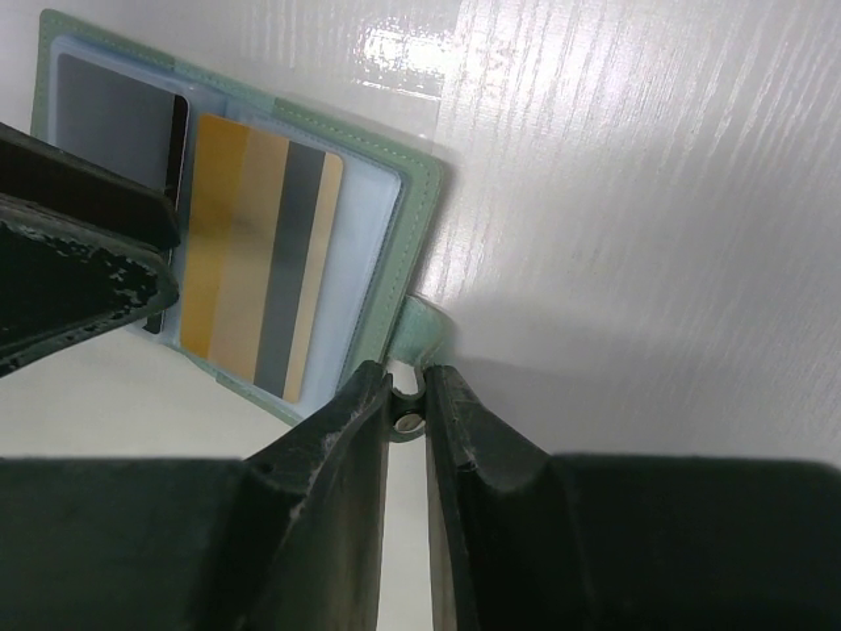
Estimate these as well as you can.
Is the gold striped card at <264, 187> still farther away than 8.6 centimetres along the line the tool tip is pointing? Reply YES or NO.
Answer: NO
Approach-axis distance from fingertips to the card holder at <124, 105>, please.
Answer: around 8.2 centimetres
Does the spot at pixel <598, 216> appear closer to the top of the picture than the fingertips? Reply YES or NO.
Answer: YES
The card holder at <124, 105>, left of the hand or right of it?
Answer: left
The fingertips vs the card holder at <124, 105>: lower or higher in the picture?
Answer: lower
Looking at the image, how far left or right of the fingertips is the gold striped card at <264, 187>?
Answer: left: 4.6 centimetres
